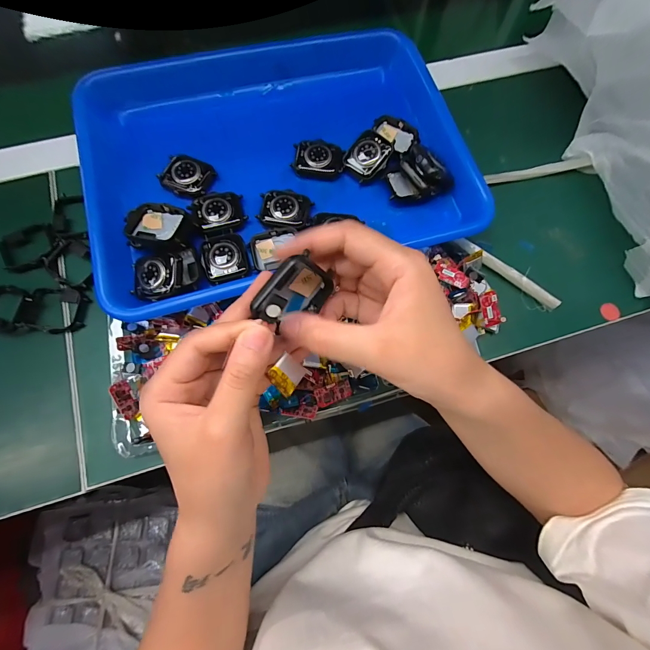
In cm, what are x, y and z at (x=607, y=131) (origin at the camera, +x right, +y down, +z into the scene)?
(27.0, -18.5, 31.8)

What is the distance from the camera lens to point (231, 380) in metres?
0.157

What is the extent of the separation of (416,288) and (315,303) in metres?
0.058

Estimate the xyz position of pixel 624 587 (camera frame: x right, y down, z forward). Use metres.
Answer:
(0.181, 0.159, 0.202)

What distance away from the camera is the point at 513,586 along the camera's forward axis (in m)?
0.225

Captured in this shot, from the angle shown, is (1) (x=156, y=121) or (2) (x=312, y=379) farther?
(1) (x=156, y=121)

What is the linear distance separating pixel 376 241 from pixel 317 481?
317mm

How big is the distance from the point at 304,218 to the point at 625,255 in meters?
0.294

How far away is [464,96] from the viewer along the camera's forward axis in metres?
0.369

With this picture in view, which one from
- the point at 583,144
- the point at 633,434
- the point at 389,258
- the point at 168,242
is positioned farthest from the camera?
the point at 633,434

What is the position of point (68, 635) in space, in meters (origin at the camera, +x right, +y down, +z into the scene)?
(-0.539, 0.652, 0.699)

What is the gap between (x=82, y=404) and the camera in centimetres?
26.7

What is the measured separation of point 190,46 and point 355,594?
1.245m

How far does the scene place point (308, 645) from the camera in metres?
0.199

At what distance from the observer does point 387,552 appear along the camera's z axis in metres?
0.274

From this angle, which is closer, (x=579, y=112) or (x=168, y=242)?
(x=168, y=242)

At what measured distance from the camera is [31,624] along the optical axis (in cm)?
70.1

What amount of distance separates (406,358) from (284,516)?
0.899 ft

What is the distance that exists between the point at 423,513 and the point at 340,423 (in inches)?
5.10

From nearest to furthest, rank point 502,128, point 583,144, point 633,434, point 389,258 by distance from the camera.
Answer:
1. point 389,258
2. point 583,144
3. point 502,128
4. point 633,434

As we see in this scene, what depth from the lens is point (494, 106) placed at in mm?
357

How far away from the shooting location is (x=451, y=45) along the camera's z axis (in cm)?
147.5

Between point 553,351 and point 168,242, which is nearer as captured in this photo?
point 168,242
